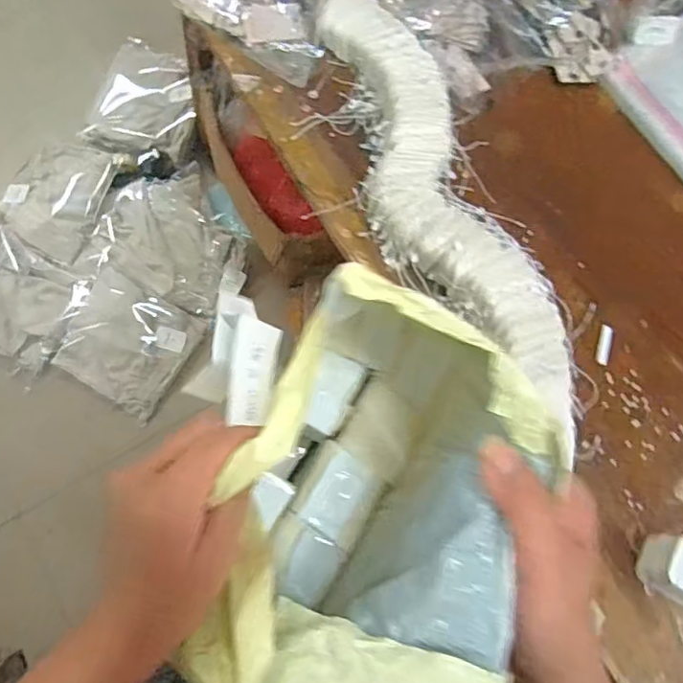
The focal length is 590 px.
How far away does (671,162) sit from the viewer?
80.3 centimetres

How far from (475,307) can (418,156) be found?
0.190 meters

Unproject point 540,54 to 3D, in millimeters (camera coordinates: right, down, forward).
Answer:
(261, -381, 784)

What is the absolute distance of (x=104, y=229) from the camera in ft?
4.315

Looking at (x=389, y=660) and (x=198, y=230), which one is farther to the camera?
(x=198, y=230)

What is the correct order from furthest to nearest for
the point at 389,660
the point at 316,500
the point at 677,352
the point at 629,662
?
the point at 677,352
the point at 629,662
the point at 316,500
the point at 389,660

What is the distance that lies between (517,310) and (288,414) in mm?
449

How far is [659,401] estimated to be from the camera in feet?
2.355

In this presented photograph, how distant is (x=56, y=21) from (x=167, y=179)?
37.57 inches

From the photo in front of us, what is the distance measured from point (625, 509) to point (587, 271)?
0.914 ft

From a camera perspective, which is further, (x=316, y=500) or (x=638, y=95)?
(x=638, y=95)

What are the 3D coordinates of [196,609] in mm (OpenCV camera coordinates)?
(-68, 124, 272)

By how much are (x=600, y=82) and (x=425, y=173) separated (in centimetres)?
30.6

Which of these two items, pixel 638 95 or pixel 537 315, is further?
pixel 638 95

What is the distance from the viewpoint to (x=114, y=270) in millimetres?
1307

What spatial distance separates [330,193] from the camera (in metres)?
0.717

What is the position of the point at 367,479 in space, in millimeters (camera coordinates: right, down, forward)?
(15, 90, 392)

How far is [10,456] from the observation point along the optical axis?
1241mm

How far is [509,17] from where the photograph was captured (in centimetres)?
78.7

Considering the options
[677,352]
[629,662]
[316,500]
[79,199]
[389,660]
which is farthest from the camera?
[79,199]

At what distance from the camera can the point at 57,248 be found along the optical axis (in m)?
1.296

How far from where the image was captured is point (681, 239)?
30.32 inches

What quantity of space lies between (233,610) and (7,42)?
2194 mm
